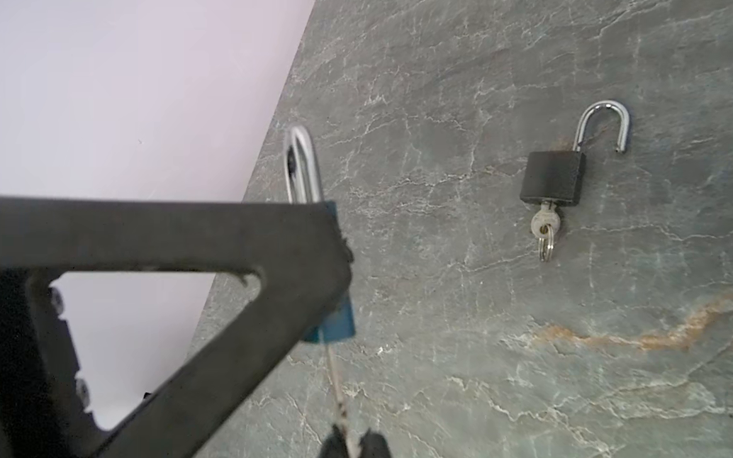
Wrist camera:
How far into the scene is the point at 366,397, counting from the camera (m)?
Around 0.349 metres.
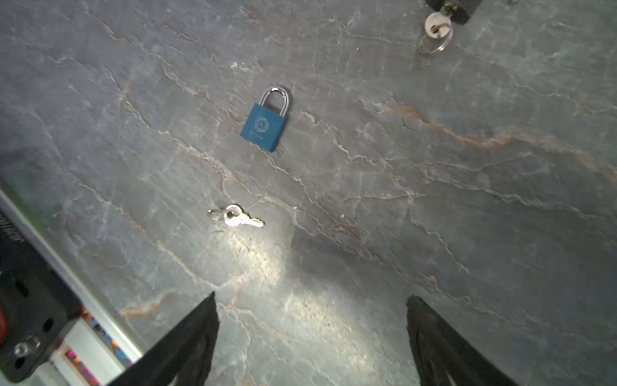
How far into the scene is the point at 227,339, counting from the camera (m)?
Around 0.156 metres.
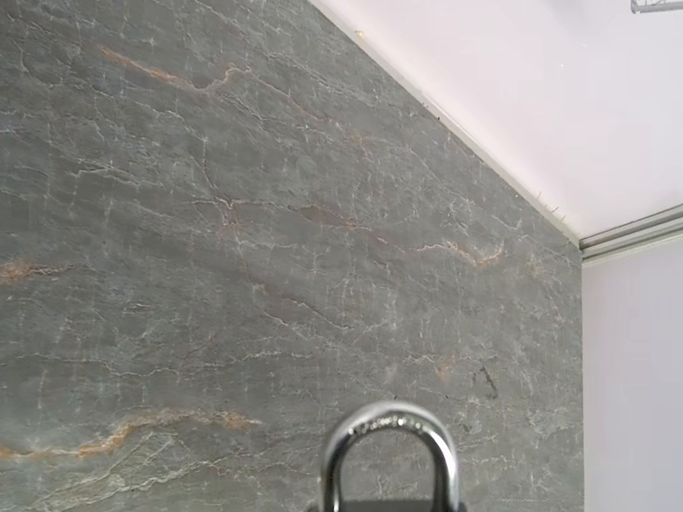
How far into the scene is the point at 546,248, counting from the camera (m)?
Around 0.691 metres.
